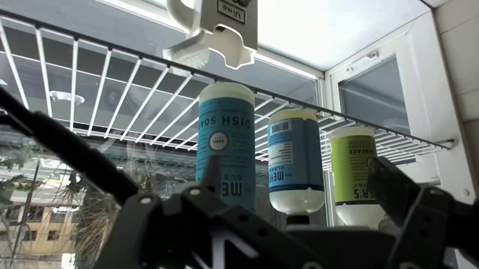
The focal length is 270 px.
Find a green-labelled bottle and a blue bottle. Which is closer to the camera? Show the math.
Green-labelled bottle: at (353, 164), depth ≈ 39.5 cm
Blue bottle: at (295, 149), depth ≈ 32.7 cm
Comparison: 32.7 < 39.5
Answer: blue bottle
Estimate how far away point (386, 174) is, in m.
0.14
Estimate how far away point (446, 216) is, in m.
0.09
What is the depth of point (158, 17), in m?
0.63
